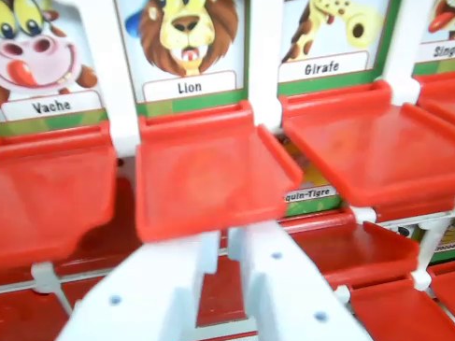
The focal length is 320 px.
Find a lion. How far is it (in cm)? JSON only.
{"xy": [190, 19], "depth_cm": 6.6}
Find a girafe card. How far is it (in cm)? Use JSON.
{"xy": [337, 4], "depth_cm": 6.8}
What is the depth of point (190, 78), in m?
0.073
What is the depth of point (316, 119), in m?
0.069
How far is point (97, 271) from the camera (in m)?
0.098
